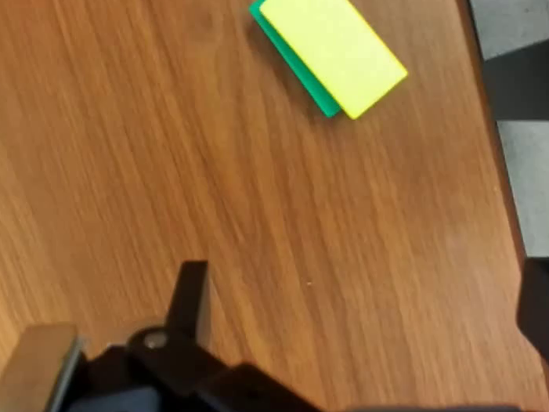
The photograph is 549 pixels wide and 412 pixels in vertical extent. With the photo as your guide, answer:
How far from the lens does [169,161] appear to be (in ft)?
0.965

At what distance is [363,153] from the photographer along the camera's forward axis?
0.931 ft

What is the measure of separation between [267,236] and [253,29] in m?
0.103

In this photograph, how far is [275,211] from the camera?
0.959 feet

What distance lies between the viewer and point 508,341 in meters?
0.290

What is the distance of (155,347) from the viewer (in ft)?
0.364

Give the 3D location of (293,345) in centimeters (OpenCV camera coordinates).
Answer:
(1.0, 7.4, 30.2)

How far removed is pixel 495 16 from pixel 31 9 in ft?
2.819

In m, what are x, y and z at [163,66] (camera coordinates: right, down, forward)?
(-0.055, -0.069, 0.287)

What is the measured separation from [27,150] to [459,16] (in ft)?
0.739

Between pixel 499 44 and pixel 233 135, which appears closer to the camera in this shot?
pixel 233 135

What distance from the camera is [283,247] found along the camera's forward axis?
0.295 m

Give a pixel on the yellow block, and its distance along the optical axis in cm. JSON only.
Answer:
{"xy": [334, 37], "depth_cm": 23.3}

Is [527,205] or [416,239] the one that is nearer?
[416,239]

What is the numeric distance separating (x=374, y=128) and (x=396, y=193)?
0.111 ft

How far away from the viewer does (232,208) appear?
294 mm

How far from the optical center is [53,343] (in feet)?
0.359

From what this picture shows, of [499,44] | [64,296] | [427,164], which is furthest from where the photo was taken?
[499,44]
